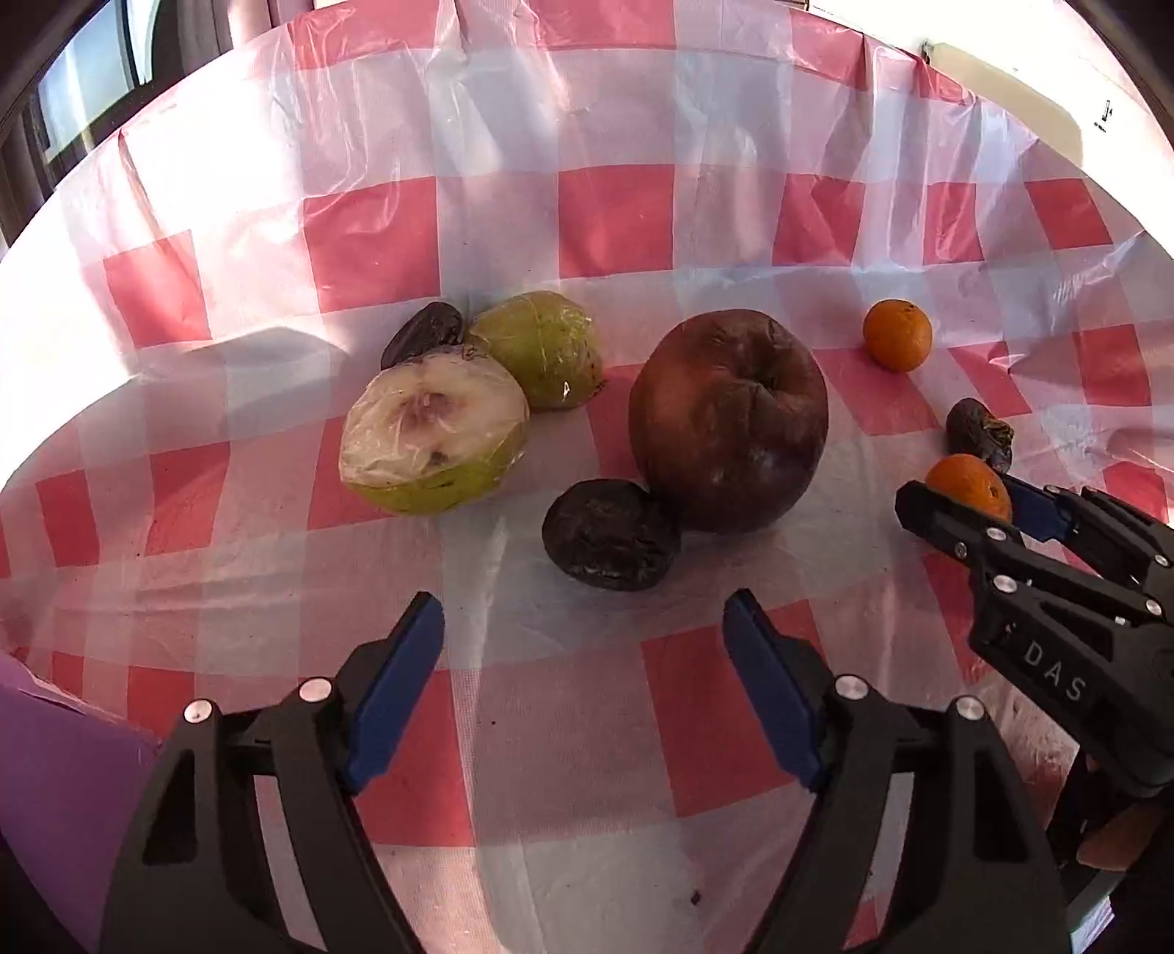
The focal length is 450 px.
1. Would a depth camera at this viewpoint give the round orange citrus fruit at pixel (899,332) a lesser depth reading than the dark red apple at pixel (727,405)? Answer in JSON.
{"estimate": "no"}
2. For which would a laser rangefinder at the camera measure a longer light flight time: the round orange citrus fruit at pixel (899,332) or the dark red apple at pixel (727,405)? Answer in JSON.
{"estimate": "the round orange citrus fruit"}
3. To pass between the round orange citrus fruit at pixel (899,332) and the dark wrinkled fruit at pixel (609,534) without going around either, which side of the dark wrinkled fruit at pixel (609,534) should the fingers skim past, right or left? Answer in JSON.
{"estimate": "right"}
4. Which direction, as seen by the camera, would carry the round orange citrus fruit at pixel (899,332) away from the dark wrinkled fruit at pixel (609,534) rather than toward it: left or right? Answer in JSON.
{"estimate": "right"}
